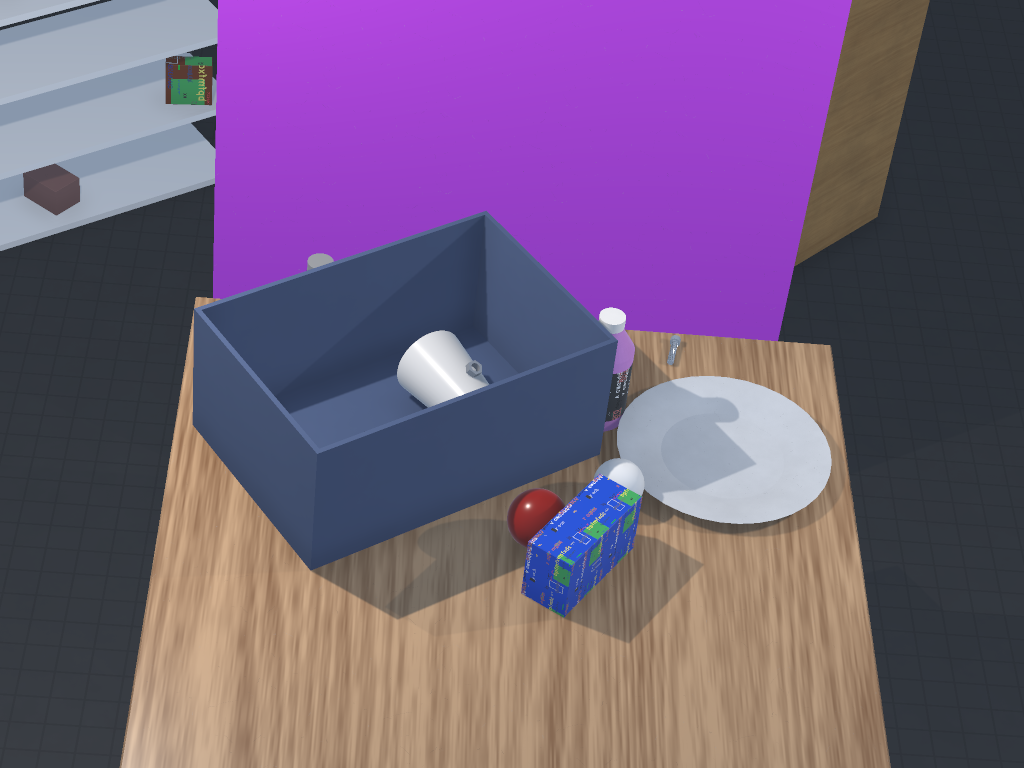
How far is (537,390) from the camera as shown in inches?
104.06

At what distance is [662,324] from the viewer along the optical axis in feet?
11.18

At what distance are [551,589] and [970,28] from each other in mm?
2484

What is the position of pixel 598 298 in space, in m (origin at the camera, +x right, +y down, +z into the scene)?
(0.119, -0.118, 3.378)

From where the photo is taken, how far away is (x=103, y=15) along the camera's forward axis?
12.998ft

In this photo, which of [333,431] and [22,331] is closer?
[333,431]

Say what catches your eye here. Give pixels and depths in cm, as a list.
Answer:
- ball (532,513): 261.6 cm
- cup (437,369): 275.2 cm

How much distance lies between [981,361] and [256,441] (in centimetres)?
170.9

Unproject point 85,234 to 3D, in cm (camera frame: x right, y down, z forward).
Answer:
(-69.6, -24.4, 400.3)

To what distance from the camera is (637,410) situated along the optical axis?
2.83 meters

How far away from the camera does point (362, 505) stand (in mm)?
2588

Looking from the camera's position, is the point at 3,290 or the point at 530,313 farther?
the point at 3,290

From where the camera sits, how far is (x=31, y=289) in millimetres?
3887

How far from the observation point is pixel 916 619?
3.52 metres

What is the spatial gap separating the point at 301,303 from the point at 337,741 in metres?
0.54

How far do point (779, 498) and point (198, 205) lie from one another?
163.4cm

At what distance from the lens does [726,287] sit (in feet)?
11.04
